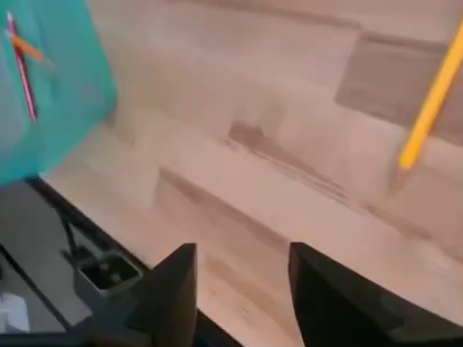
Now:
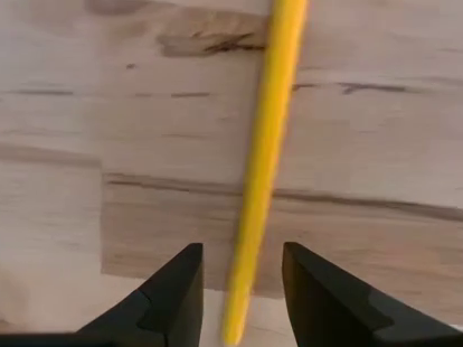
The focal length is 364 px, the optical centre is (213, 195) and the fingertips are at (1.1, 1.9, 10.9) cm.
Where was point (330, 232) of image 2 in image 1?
out of view
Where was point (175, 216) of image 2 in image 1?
[400, 66]
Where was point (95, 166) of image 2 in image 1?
[357, 27]
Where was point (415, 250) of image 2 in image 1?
out of view
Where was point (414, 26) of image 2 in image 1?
out of view
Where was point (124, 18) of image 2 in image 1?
out of view
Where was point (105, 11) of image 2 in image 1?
out of view
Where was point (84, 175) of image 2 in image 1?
[347, 33]
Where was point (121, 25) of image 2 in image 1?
out of view
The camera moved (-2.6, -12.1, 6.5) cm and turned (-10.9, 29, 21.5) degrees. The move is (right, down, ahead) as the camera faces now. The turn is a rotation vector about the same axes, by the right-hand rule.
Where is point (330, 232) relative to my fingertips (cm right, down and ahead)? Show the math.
Match in image 1: out of view, so can't triangulate
Estimated depth ≈ 11.7 cm
Right of the camera = (x - centre x) * depth / focal length = (330 - 213) * 11.7 / 364 = 3.8 cm
Down from the camera = (y - centre y) * depth / focal length = (232 - 195) * 11.7 / 364 = 1.2 cm
Offset = (right, down, depth) - fingertips = (3.8, 1.2, 11.7) - (1.1, 1.9, 10.9) = (2.7, -0.7, 0.8) cm
Between the fingers? maybe
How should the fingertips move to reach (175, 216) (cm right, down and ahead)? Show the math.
Match in image 1: (400, 66)
Lens distortion: small
Corrected for the turn = (400, 66) rotated by (10.9, -29, -21.5) degrees = (141, -31)
Disparity in y = -31 - 216 = -247 px
Pixels from centre = -31 - 195 = -226 px
Depth = (focal length * move down - pixels from centre * move ahead) / disparity = (364 * (-12.1) - (-226) * 6.5) / (-247) = (-4404.4 - (-1469)) / (-247) = -2935.4 / (-247) = 11.9 cm
Right of the camera = (x - centre x) * depth / focal length = (175 - 213) * 11.9 / 364 = -1.2 cm
Down from the camera = (y - centre y) * depth / focal length = (216 - 195) * 11.9 / 364 = 0.7 cm
Offset = (right, down, depth) - fingertips = (-1.2, 0.7, 11.9) - (1.1, 1.9, 10.9) = (-2.3, -1.2, 1.0) cm
Between the fingers? maybe
